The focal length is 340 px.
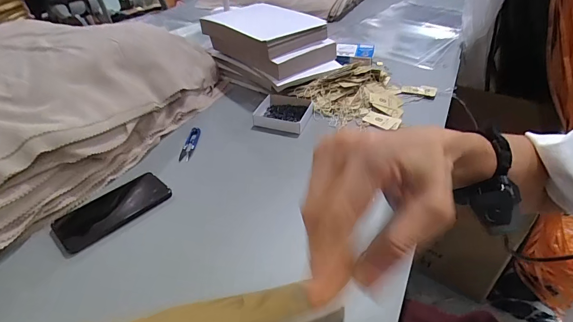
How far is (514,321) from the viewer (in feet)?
3.46

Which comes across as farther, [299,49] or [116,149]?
[299,49]

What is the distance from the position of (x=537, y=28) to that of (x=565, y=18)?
0.472 ft

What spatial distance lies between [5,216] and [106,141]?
17.2 centimetres

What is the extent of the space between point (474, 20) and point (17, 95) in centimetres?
118.1

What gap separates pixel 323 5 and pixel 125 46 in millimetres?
848

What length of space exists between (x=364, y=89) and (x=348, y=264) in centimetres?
65.4

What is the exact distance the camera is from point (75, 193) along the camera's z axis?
1.777 ft

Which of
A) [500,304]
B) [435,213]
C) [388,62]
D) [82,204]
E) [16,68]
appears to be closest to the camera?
[435,213]

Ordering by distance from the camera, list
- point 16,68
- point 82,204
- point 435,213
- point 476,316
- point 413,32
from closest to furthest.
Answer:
point 435,213 → point 476,316 → point 82,204 → point 16,68 → point 413,32

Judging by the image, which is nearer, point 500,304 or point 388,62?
point 388,62

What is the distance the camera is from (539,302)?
3.605 ft

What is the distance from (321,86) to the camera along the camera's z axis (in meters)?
0.79

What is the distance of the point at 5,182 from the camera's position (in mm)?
468

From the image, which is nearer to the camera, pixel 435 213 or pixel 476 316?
pixel 435 213

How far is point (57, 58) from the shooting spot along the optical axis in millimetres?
674

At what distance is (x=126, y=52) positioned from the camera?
0.69 m

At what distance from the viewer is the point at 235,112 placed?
755 millimetres

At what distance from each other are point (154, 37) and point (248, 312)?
0.70 m

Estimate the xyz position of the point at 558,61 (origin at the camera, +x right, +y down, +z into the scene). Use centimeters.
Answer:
(77.5, -28.5, 96.8)

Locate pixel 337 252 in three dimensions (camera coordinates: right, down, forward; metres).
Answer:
(0.028, 0.049, 0.182)

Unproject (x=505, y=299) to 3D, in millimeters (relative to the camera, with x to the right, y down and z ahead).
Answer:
(689, 437, 1075)

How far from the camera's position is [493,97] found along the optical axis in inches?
47.41
